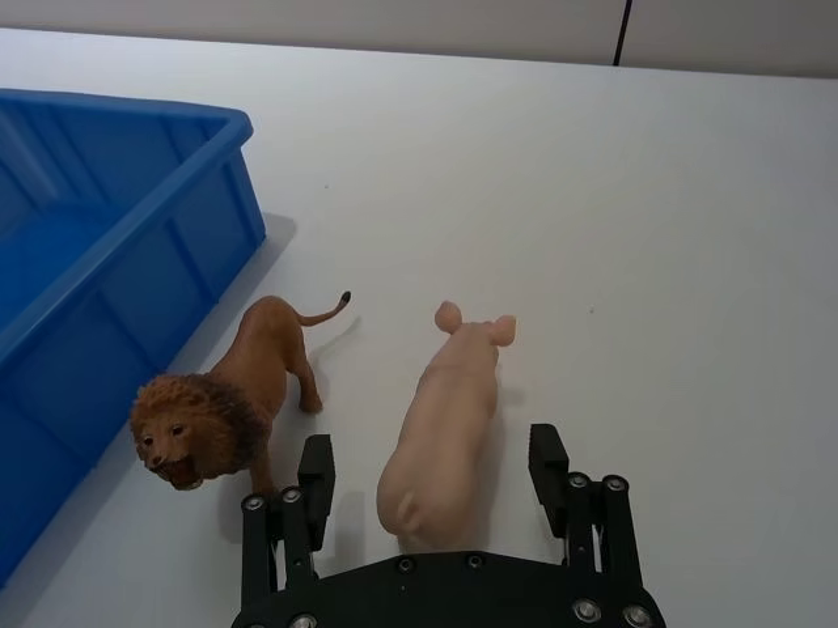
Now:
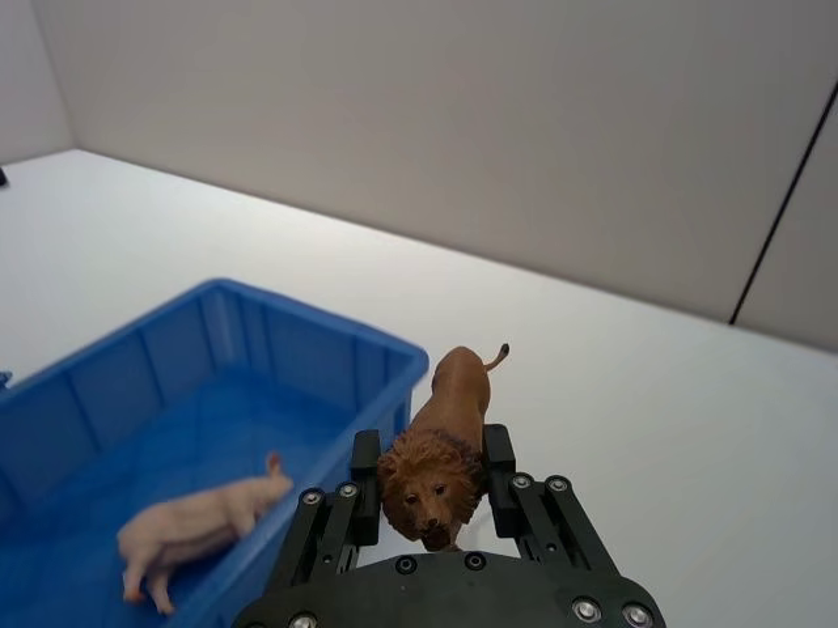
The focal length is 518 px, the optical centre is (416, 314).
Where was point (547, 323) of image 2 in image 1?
[418, 98]
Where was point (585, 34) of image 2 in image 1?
out of view
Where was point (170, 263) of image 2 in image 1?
out of view
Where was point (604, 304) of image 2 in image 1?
[480, 69]
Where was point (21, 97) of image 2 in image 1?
out of view
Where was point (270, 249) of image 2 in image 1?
[96, 83]
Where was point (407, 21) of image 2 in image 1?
out of view
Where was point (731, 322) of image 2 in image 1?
[615, 63]
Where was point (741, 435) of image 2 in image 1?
[621, 160]
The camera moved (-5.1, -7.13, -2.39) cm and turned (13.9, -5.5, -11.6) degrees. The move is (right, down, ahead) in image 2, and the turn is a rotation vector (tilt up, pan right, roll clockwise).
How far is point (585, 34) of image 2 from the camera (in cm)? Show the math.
In image 1: out of view, so can't triangulate
Estimated depth ≈ 42.5 cm
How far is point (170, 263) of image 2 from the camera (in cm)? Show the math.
In image 1: out of view, so can't triangulate
Estimated depth ≈ 53.3 cm
